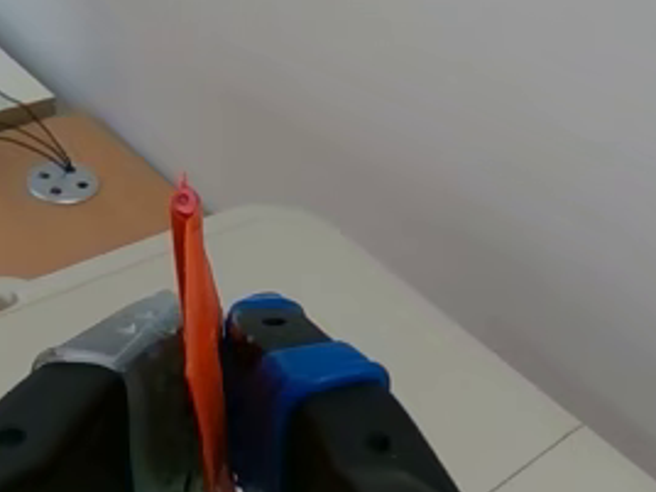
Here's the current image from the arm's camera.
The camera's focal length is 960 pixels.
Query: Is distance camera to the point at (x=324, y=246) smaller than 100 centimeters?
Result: yes
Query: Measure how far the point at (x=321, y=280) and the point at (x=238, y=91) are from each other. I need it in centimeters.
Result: approximately 35.2 centimeters
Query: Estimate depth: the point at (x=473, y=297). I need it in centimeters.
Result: approximately 79.4 centimeters
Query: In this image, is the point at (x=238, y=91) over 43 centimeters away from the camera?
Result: yes
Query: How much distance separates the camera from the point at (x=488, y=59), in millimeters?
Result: approximately 711 millimeters
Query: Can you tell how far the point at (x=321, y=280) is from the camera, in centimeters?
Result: approximately 62.8 centimeters
